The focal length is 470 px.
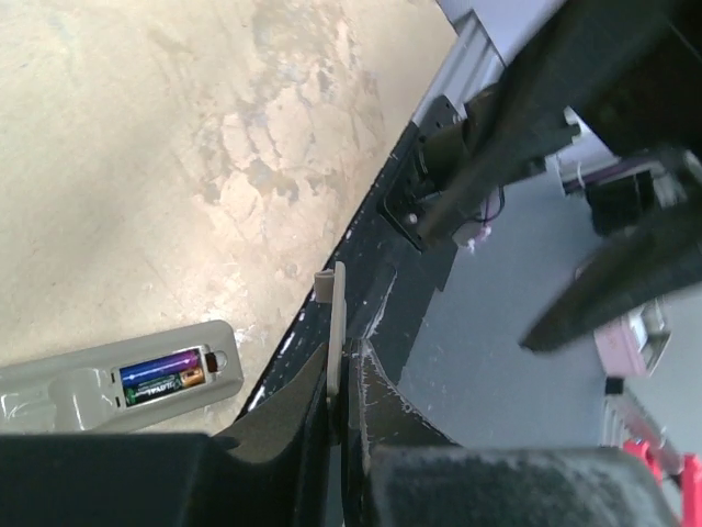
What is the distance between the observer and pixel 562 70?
4.62 inches

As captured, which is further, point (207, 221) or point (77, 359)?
point (207, 221)

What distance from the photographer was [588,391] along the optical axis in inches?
26.07

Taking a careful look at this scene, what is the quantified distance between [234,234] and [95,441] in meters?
0.31

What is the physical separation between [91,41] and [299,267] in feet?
0.66

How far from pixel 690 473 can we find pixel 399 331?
721 mm

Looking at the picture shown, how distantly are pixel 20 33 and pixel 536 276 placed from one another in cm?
58.0

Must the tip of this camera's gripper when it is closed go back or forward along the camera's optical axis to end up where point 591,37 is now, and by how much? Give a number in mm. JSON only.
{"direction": "back", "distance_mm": 36}

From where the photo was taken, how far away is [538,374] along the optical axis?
1.879 ft

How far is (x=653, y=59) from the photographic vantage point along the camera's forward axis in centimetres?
13.3

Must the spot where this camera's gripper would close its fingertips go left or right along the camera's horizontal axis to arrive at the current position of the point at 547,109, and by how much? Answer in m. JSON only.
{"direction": "right", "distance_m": 0.053}

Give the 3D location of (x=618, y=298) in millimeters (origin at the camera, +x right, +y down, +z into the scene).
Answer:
(78, 10, 133)

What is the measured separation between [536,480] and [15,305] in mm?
281

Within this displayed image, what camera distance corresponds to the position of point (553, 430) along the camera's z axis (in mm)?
571

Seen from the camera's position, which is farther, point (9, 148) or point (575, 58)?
point (9, 148)

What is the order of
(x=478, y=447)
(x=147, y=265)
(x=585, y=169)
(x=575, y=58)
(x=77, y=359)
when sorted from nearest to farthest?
(x=575, y=58) < (x=77, y=359) < (x=147, y=265) < (x=478, y=447) < (x=585, y=169)

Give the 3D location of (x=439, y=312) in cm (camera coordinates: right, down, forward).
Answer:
(8.8, 4.9, 46.5)

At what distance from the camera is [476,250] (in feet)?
1.75

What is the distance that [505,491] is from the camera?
3.1cm

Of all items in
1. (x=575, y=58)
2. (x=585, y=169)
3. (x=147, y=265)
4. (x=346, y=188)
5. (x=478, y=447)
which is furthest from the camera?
(x=585, y=169)

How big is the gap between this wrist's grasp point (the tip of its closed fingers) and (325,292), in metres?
0.02

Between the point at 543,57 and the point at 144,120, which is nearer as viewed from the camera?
the point at 543,57

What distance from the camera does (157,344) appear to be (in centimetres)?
26.9

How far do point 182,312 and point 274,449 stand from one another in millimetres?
253

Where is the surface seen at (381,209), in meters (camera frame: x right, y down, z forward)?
(0.029, -0.050, 0.440)

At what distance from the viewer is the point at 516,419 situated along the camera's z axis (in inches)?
20.47

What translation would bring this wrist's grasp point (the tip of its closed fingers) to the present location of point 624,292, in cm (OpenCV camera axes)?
(8.0, -1.7, -1.7)
